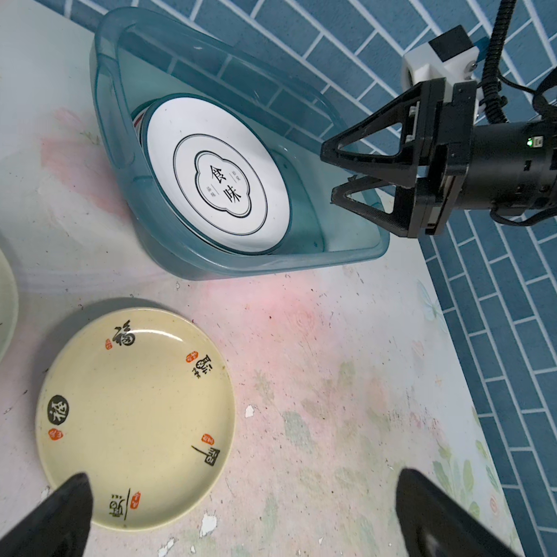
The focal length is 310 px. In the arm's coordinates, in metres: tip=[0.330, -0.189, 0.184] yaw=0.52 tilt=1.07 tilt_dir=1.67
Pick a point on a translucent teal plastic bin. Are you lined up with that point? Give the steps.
Translucent teal plastic bin: at (154, 59)
Spot straight below the gripper: (100, 469)
Error right in the picture ≈ -0.021 m (measured parallel to the ground, though from here the point appears right of the landing spot)
Error up in the picture ≈ 0.421 m
Picture right, in the arm's axes = (cos(yaw), sin(yaw)) = (cos(0.52), sin(0.52)) = (0.868, 0.497)
Picture up, in the arm's axes = (-sin(yaw), cos(yaw)) = (-0.497, 0.868)
Move = error right × picture right + error up × picture up = -0.021 × (0.868, 0.497) + 0.421 × (-0.497, 0.868) = (-0.227, 0.355) m
Target = tip + move = (0.330, -0.189) + (-0.227, 0.355) = (0.103, 0.166) m
Distance to move = √((-0.227)² + 0.355²) = 0.421 m
Lined up (within 0.02 m)? 0.421 ≥ 0.02, so no
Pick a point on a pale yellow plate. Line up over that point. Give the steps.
Pale yellow plate: at (135, 412)
Spot straight below the gripper: (100, 469)
Error right in the picture ≈ 0.019 m
Error up in the picture ≈ 0.037 m
Picture right, in the arm's axes = (cos(yaw), sin(yaw)) = (cos(0.52), sin(0.52)) = (0.868, 0.497)
Picture up, in the arm's axes = (-sin(yaw), cos(yaw)) = (-0.497, 0.868)
Move = error right × picture right + error up × picture up = 0.019 × (0.868, 0.497) + 0.037 × (-0.497, 0.868) = (-0.002, 0.042) m
Target = tip + move = (0.330, -0.189) + (-0.002, 0.042) = (0.328, -0.147) m
Distance to move = √((-0.002)² + 0.042²) = 0.042 m
Lined up already (within 0.02 m)? 0.042 ≥ 0.02, so no
